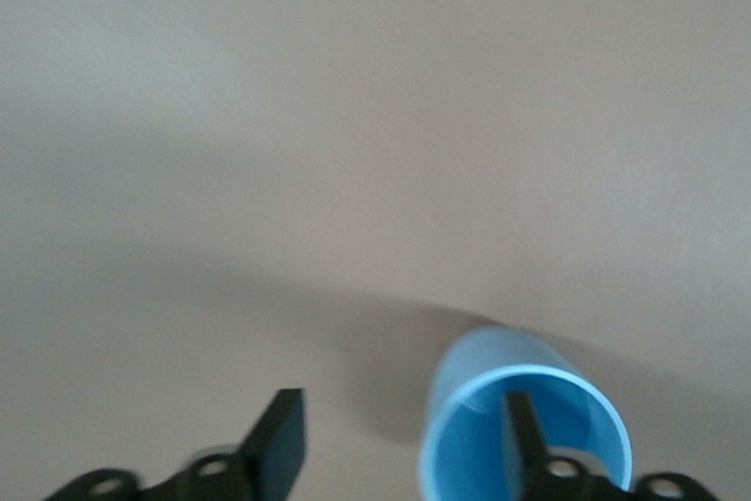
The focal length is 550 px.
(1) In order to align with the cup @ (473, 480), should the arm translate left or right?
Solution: right
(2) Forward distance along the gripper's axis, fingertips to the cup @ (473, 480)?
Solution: approximately 0.058 meters
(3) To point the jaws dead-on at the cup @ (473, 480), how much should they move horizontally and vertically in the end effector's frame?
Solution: 0.026 meters right, 0.046 meters down
